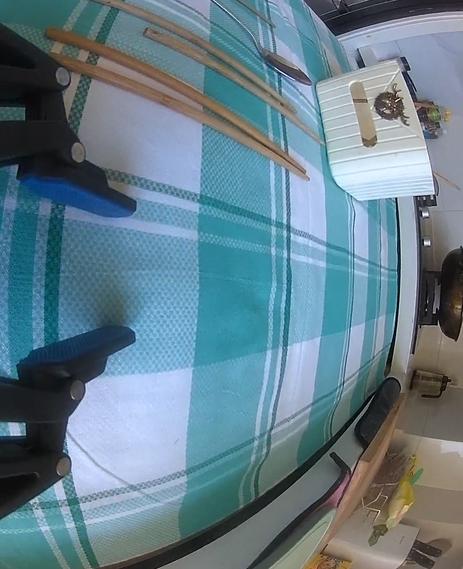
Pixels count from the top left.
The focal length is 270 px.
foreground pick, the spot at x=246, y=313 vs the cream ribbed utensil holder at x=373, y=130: The spot at x=246, y=313
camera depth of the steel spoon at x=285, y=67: 19.8cm
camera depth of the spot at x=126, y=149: 11.5cm
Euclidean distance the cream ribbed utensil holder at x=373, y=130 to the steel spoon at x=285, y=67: 11.9cm
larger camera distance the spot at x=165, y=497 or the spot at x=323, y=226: The spot at x=323, y=226
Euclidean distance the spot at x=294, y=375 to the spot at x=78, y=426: 19.1cm
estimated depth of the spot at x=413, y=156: 21.1cm
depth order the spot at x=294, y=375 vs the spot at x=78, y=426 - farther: The spot at x=294, y=375
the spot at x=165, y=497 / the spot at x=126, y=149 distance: 21.9cm
